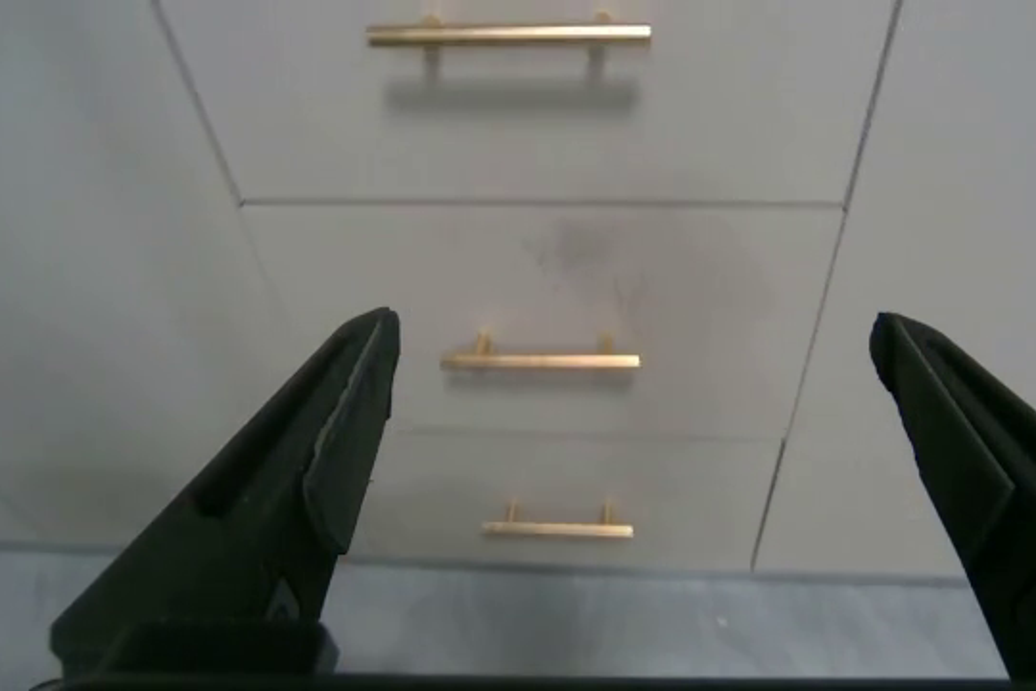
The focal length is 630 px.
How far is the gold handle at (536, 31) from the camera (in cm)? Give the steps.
Physical size ≈ 14.7 cm
Endpoints: (367, 33), (651, 30)
Apparent size = √((651 − 367)² + (33 − 30)²) = 284 px
Distance = focal length × physical size / apparent size = 630 × 14.7 / 284 = 32.6 cm
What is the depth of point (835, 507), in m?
0.68
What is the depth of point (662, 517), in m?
0.68
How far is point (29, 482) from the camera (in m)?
0.68
